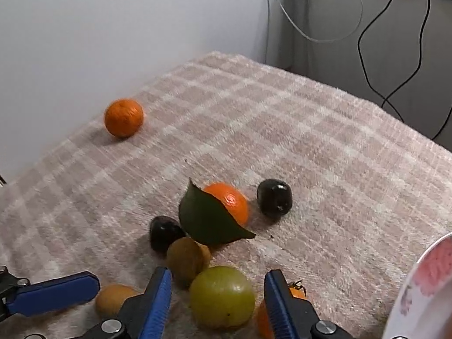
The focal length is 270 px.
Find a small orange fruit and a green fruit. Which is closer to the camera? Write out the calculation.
Small orange fruit: pixel (124, 114), depth ≈ 23.2 cm
Green fruit: pixel (221, 295), depth ≈ 12.3 cm
Comparison: 12.3 < 23.2
Closer: green fruit
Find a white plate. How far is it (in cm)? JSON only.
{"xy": [422, 314], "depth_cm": 10.4}
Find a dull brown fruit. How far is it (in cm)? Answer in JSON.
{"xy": [187, 258], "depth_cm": 14.4}
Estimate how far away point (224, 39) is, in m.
0.39
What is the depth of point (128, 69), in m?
0.31
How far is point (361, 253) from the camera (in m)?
0.15
